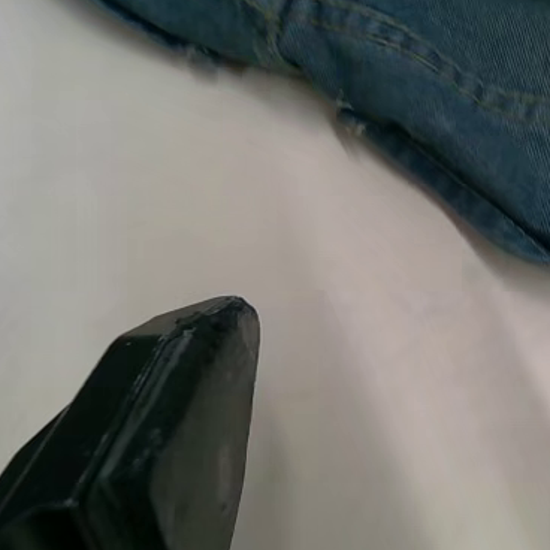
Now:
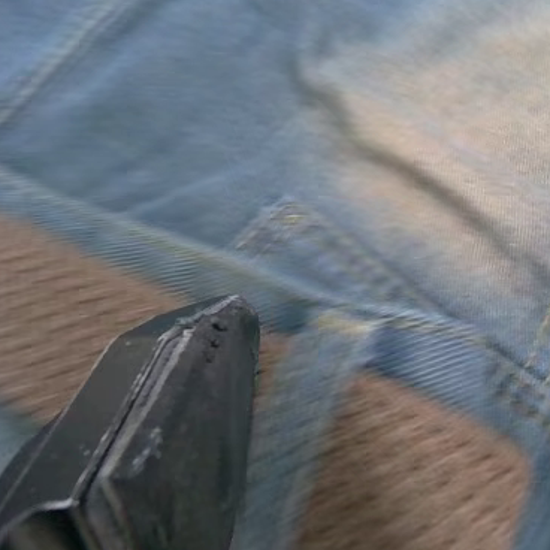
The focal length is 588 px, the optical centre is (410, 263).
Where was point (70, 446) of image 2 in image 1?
on the gripper
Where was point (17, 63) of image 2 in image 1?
out of view
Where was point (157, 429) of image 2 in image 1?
on the gripper
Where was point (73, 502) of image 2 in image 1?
on the gripper
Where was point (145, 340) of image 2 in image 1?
on the gripper
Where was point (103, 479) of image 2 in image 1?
on the gripper
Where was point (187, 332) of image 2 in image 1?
on the gripper
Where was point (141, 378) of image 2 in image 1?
on the gripper
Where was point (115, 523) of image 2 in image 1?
on the gripper
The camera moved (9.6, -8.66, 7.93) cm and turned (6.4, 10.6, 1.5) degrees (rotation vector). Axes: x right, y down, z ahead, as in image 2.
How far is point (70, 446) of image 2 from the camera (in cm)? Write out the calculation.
In image 1: it moves with the camera, so can't triangulate
Estimated depth ≈ 5.9 cm
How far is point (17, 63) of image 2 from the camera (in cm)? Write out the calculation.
In image 1: out of view, so can't triangulate
Estimated depth ≈ 22.0 cm
